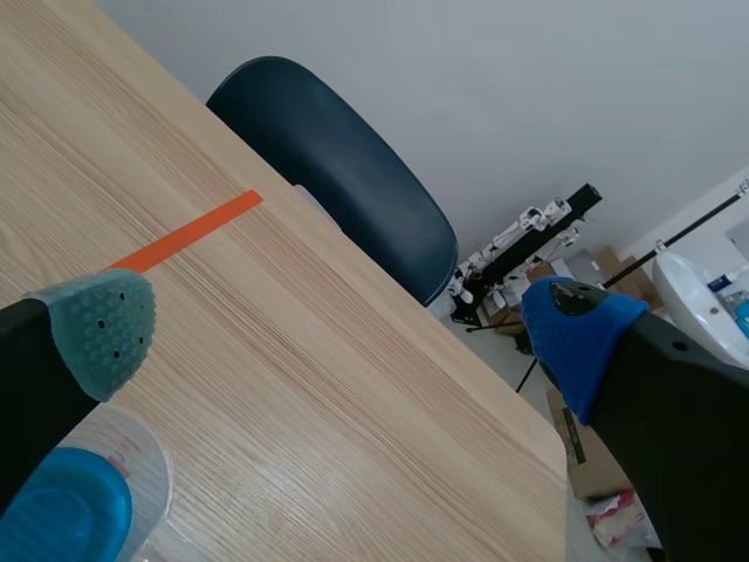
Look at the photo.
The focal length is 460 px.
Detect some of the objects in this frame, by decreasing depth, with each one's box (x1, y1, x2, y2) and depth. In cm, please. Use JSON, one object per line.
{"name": "cardboard box", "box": [593, 246, 662, 310], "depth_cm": 205.3}
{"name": "cardboard box", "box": [527, 262, 557, 283], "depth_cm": 200.1}
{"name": "cardboard box", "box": [479, 292, 524, 336], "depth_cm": 199.0}
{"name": "white sink", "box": [653, 252, 749, 368], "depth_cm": 182.5}
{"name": "cardboard box", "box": [547, 389, 632, 499], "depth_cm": 176.5}
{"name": "plastic bag", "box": [586, 491, 661, 548], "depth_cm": 167.9}
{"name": "dark blue chair", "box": [207, 56, 458, 306], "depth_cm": 63.4}
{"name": "orange tape strip", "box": [106, 191, 262, 273], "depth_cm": 41.6}
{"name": "clear plastic cup", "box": [60, 404, 172, 562], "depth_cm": 28.5}
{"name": "blue round lid", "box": [0, 447, 132, 562], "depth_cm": 26.8}

